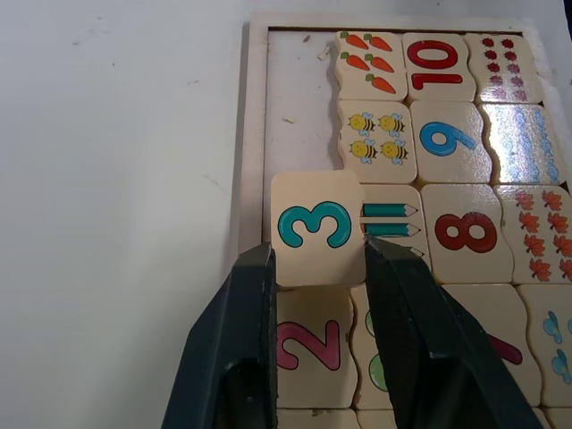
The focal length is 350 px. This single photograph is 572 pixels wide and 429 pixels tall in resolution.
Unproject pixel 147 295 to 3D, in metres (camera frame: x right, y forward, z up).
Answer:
(-0.045, 0.115, -0.027)

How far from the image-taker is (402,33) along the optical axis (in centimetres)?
15.4

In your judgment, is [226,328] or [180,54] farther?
[180,54]

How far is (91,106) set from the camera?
139 mm

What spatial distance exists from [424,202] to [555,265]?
48 mm

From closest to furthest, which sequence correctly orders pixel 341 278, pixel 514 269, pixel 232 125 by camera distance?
pixel 341 278, pixel 514 269, pixel 232 125

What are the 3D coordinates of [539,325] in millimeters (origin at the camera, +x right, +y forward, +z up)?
(80, 109, -35)

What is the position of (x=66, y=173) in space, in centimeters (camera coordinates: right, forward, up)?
(-8.1, 12.9, 1.5)

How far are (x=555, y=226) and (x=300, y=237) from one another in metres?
0.093

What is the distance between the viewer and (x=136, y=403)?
0.104 m

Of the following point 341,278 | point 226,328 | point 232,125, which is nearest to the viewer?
point 226,328

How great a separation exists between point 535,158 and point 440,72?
4.9 centimetres

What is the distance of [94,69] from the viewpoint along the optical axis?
0.478ft

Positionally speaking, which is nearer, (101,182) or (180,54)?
(101,182)

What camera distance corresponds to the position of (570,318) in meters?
0.110

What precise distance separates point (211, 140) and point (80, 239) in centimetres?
5.8

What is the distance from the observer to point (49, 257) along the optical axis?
0.118 metres

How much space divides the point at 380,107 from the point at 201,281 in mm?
93

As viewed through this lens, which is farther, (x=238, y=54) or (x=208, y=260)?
(x=238, y=54)

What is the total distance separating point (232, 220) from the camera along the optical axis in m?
0.124

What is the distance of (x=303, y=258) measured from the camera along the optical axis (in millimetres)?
95

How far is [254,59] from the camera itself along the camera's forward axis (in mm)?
148

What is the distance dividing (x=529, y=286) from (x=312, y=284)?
0.248ft
